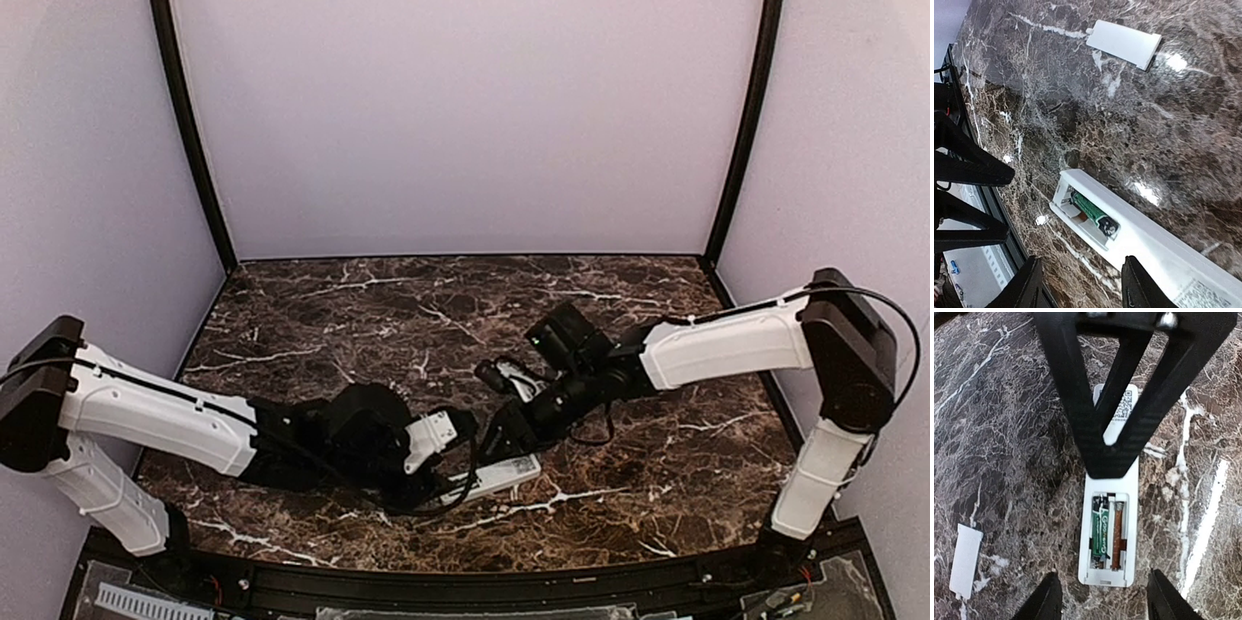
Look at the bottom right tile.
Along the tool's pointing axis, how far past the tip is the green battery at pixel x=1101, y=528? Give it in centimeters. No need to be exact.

Approx. 5 cm

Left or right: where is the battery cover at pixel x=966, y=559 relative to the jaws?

Left

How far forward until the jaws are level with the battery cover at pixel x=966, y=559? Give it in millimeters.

Approx. 49 mm

